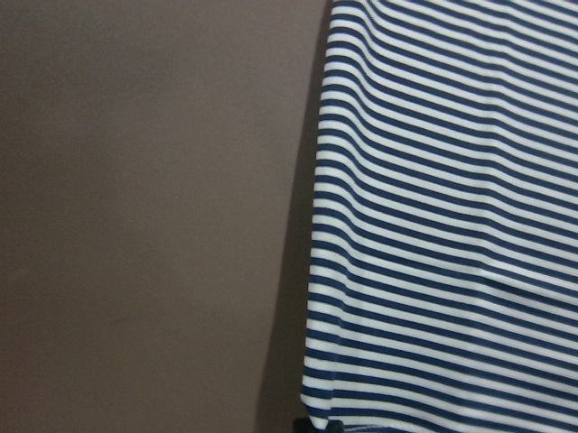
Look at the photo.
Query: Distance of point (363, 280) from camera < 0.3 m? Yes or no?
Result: yes
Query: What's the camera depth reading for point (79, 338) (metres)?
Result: 0.163
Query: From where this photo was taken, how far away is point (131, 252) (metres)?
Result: 0.167
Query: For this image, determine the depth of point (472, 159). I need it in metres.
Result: 0.182
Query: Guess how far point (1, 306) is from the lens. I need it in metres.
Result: 0.162
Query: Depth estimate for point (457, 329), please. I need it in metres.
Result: 0.174
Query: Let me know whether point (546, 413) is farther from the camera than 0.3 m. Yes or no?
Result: no
